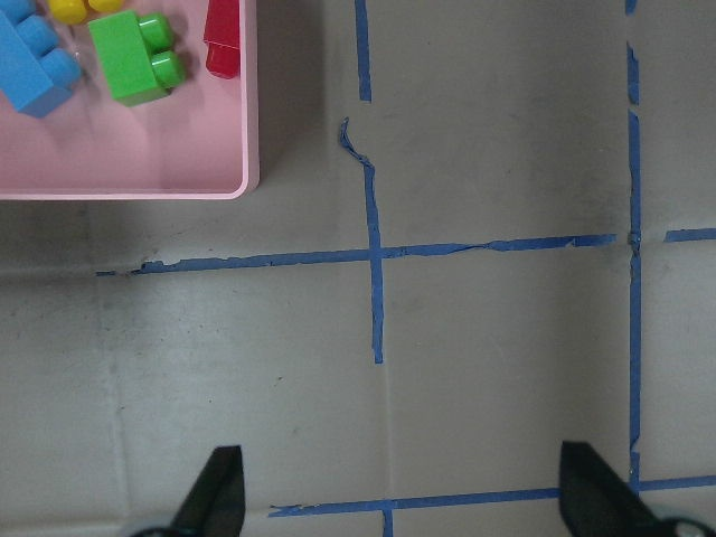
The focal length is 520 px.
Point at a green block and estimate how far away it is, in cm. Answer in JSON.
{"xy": [140, 67], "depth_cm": 41.5}
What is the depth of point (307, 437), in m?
0.486
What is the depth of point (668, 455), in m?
0.497
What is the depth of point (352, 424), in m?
0.486
